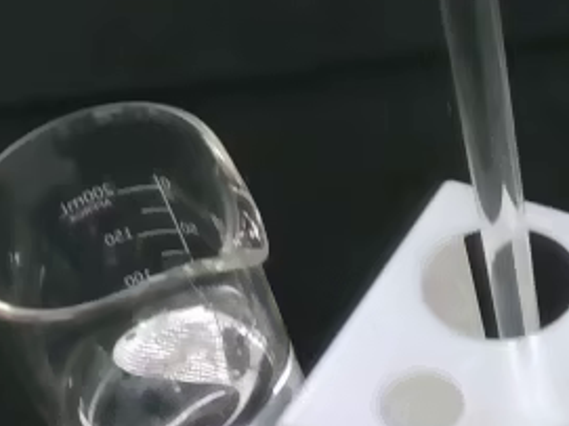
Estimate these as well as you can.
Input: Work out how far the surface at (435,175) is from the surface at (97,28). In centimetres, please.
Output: Just about 16.8 centimetres.
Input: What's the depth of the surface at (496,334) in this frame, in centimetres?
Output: Roughly 25.3 centimetres.
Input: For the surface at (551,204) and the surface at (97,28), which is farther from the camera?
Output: The surface at (97,28) lies farther out.
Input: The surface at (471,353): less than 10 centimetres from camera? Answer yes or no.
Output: No
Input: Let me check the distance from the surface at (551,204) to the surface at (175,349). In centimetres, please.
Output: I get 14.2 centimetres.
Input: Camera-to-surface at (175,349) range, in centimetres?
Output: Approximately 29.8 centimetres.
